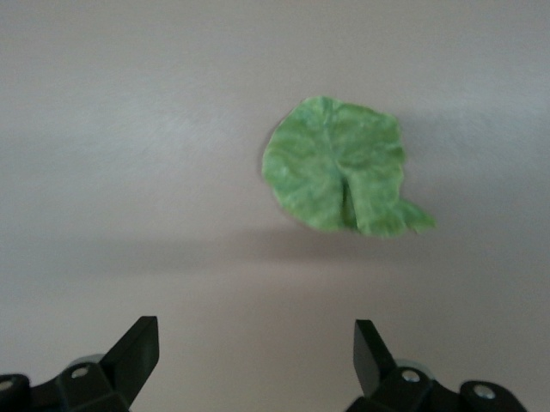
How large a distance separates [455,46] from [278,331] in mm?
285

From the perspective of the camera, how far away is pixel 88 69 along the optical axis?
0.265m

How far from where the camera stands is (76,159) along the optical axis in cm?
28.0

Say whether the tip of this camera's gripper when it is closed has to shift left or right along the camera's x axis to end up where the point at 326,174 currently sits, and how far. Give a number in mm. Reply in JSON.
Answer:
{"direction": "right", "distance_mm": 51}

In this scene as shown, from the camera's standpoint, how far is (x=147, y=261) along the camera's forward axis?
298mm

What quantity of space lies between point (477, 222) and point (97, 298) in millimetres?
349

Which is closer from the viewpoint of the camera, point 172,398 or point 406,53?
point 406,53

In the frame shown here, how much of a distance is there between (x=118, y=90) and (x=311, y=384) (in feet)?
1.044

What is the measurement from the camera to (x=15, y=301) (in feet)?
1.010

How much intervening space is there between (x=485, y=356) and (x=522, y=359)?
0.035 m

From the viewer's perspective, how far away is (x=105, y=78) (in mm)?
266

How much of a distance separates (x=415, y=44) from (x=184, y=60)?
18.2 centimetres

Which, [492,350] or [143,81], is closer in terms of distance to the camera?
[143,81]

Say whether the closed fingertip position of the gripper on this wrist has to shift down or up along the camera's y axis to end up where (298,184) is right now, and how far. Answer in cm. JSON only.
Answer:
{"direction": "up", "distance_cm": 8.4}

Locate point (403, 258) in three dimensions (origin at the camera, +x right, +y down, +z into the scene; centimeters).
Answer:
(11.2, 4.4, 29.6)

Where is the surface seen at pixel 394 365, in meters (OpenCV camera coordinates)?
(0.041, 0.054, 0.115)

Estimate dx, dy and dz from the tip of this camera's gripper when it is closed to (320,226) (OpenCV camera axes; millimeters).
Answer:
(47, -48, 123)

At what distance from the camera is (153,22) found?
0.844 feet

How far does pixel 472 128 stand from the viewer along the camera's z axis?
0.272 metres

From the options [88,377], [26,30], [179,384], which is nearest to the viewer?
[88,377]

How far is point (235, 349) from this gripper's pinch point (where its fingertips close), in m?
0.170

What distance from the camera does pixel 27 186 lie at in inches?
11.21

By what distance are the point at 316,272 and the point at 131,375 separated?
197mm

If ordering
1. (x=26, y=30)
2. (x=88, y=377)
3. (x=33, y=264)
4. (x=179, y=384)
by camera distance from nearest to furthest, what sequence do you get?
(x=88, y=377)
(x=26, y=30)
(x=33, y=264)
(x=179, y=384)

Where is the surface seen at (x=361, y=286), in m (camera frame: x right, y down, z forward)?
(0.076, 0.069, 0.302)

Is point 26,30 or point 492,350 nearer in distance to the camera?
point 26,30

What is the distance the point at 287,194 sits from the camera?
0.283m
